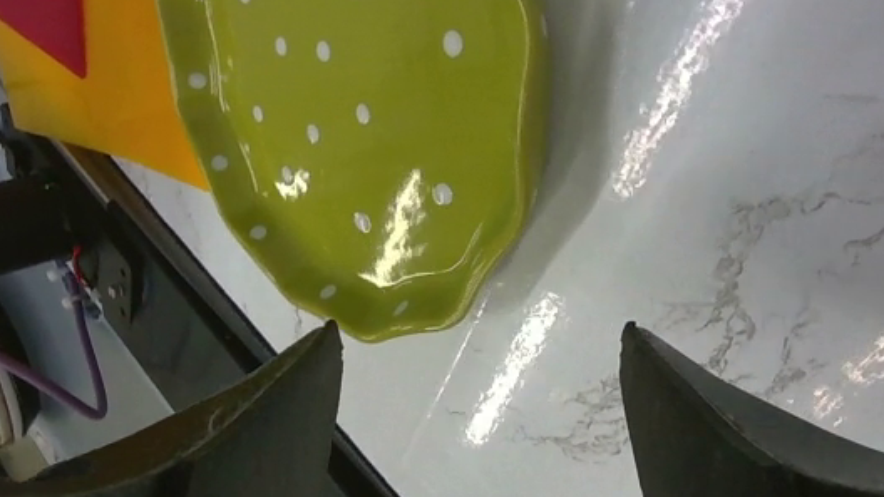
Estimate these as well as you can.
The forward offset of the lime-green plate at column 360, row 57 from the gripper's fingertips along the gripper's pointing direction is 11.6 centimeters.
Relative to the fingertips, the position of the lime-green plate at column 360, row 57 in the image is higher.
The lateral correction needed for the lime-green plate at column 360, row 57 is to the left.
